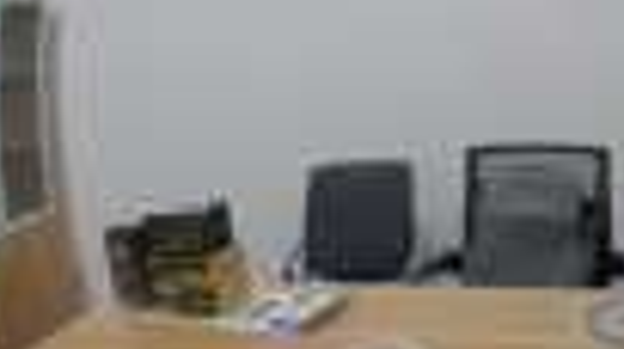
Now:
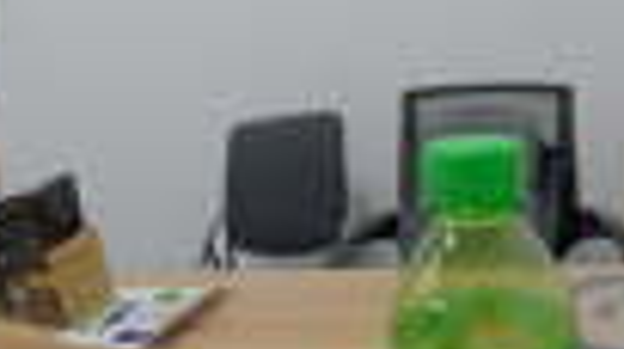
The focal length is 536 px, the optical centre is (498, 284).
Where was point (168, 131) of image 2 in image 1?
[247, 166]
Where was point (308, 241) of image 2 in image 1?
[377, 272]
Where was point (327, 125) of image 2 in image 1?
[397, 172]
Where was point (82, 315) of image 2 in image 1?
[228, 308]
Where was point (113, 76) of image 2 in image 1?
[194, 110]
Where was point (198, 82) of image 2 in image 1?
[278, 124]
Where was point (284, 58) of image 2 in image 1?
[358, 109]
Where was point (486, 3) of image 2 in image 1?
[536, 70]
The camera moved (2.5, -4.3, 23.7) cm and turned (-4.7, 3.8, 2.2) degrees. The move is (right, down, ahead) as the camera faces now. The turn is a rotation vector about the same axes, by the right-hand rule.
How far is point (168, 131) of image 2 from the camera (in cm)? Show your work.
Same point in image 1: (247, 166)
Lens distortion: too large to triangulate
Depth ≈ 152.9 cm
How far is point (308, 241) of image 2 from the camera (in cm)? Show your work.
Same point in image 1: (377, 272)
Lens distortion: too large to triangulate
Depth ≈ 135.4 cm
